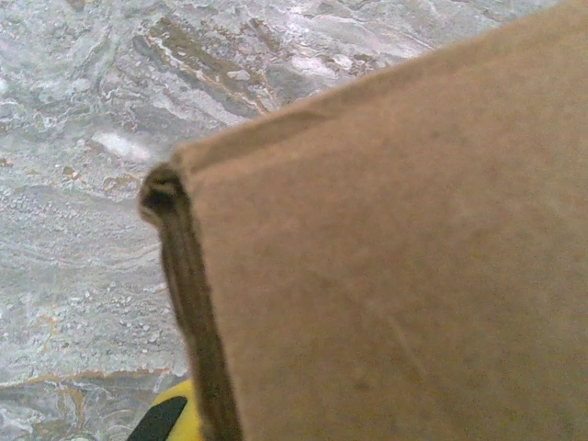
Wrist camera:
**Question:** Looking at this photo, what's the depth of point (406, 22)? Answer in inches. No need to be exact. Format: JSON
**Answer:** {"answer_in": 13}

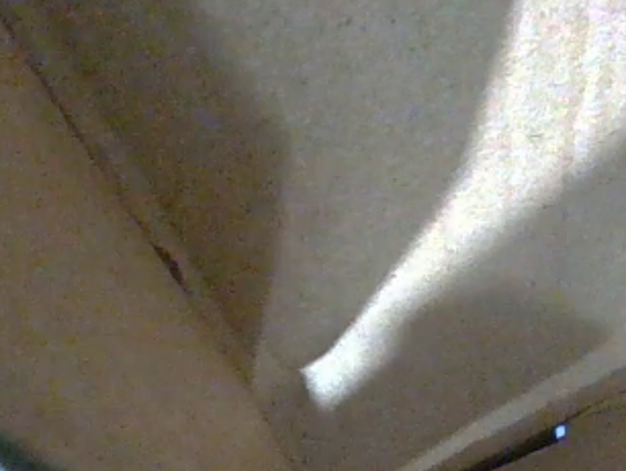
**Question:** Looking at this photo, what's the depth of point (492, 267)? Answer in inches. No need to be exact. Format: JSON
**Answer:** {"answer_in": 3}

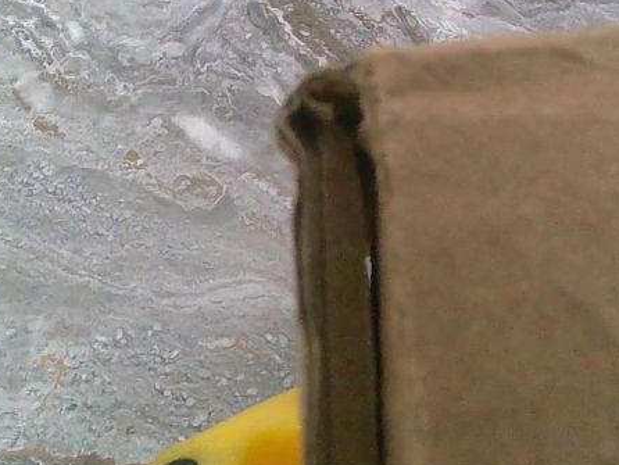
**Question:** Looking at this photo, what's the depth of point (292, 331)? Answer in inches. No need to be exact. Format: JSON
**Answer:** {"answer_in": 10}

